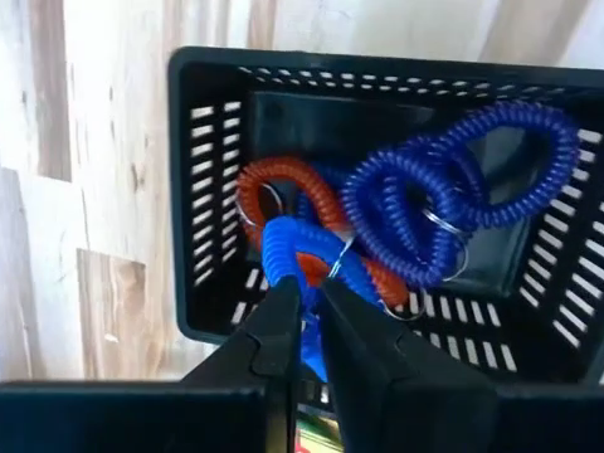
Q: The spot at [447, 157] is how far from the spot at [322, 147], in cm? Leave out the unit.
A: 5.3
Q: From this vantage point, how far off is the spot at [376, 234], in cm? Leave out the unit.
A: 16.3
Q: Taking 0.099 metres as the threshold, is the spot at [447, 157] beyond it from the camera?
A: yes
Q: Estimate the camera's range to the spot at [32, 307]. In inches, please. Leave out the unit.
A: 9.8
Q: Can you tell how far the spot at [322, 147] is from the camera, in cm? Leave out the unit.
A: 18.5
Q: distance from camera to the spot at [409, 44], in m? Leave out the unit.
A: 0.167
